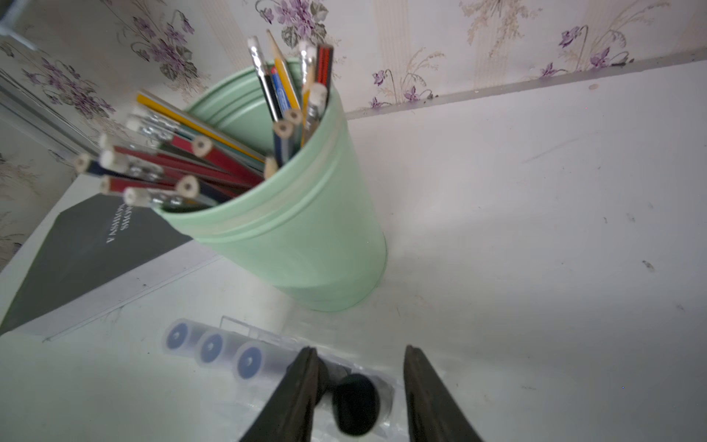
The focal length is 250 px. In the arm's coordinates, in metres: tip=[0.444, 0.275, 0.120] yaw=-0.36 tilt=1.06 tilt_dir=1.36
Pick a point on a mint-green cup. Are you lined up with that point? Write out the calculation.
Mint-green cup: at (306, 230)
Going straight down, the gripper lands at: (395, 377)
Offset right in the picture ~ -0.024 m
Offset up in the picture ~ 0.053 m
Picture right, in the arm's axes = (cos(yaw), sin(yaw)) = (cos(-0.36), sin(-0.36)) = (0.936, -0.352)
Picture up, in the arm's axes = (-sin(yaw), cos(yaw)) = (0.352, 0.936)
Move = offset right * picture right + offset up * picture up = -0.024 * (0.936, -0.352) + 0.053 * (0.352, 0.936) = (-0.004, 0.058) m
Goal = tip + move = (0.444, 0.275) + (-0.004, 0.058) = (0.440, 0.333) m
Length of the move = sqrt((-0.004)**2 + 0.058**2) = 0.058 m
Lined up (within 0.02 m)? 0.058 >= 0.02, so no
